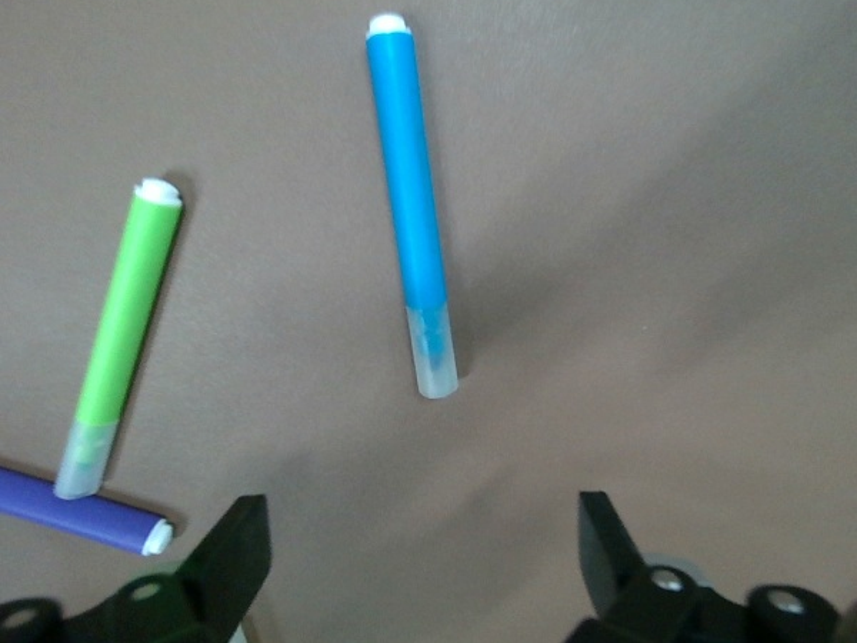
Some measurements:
As viewed from the wrist camera, by how much is the blue marker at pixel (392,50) above or below the gripper's line?
a) down 0.138 m b) up 0.138 m
=> b
what sideways move puts the gripper in line with the blue marker?
=> left 0.011 m
fingertips to the blue marker, forward component along the approach axis only?
a) 0.050 m b) 0.029 m
=> b
